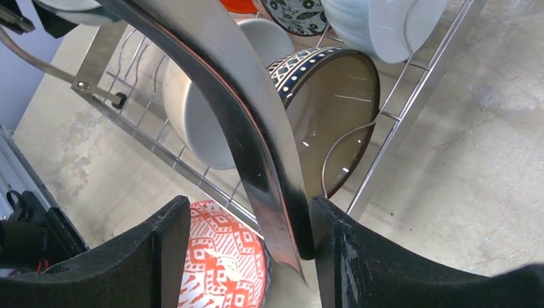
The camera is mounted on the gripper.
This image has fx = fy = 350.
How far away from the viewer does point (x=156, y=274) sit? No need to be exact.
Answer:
93 millimetres
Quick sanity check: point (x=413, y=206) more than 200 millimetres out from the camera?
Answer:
yes
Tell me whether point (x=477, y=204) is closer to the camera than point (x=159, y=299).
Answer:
no
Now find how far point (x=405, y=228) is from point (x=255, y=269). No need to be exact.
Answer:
120 millimetres
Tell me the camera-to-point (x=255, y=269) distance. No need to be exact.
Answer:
264 millimetres
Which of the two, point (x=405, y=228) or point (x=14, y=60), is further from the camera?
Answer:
point (x=14, y=60)
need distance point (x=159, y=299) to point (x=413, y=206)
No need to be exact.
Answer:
228 millimetres
